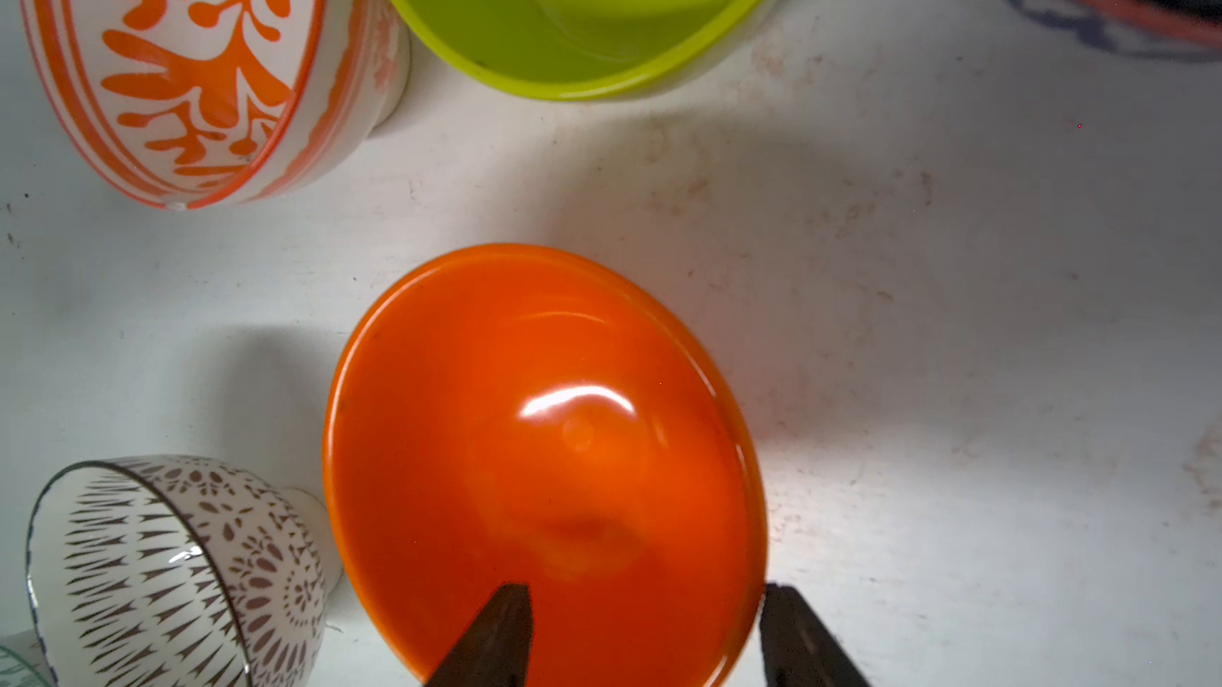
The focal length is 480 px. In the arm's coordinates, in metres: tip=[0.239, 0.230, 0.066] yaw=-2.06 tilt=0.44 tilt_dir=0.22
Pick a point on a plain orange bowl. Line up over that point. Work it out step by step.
Plain orange bowl: at (536, 450)
Going straight down, the gripper lands at: (678, 518)
Error right in the image ≈ -0.048 m
Error up in the image ≈ 0.011 m
Image right, in the arm's axes = (cos(yaw), sin(yaw)) = (cos(-2.06), sin(-2.06)) = (-0.470, -0.883)
Image up, in the arm's axes = (-sin(yaw), cos(yaw)) = (0.883, -0.470)
Move = error right × image right + error up × image up = -0.048 × (-0.470, -0.883) + 0.011 × (0.883, -0.470) = (0.032, 0.037) m
Goal = tip + move = (0.239, 0.230) + (0.032, 0.037) = (0.271, 0.267) m
Distance to move = √(0.032² + 0.037²) = 0.049 m
Lined up already (within 0.02 m)? 0.049 ≥ 0.02, so no
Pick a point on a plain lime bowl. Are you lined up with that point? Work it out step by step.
Plain lime bowl: at (564, 8)
Going straight down, the gripper lands at: (678, 518)
Error right in the image ≈ -0.039 m
Error up in the image ≈ 0.132 m
Image right, in the arm's axes = (cos(yaw), sin(yaw)) = (cos(-2.06), sin(-2.06)) = (-0.470, -0.883)
Image up, in the arm's axes = (-sin(yaw), cos(yaw)) = (0.883, -0.470)
Move = error right × image right + error up × image up = -0.039 × (-0.470, -0.883) + 0.132 × (0.883, -0.470) = (0.135, -0.028) m
Goal = tip + move = (0.239, 0.230) + (0.135, -0.028) = (0.374, 0.202) m
Distance to move = √(0.135² + (-0.028)²) = 0.138 m
Lined up (within 0.02 m)? 0.138 ≥ 0.02, so no
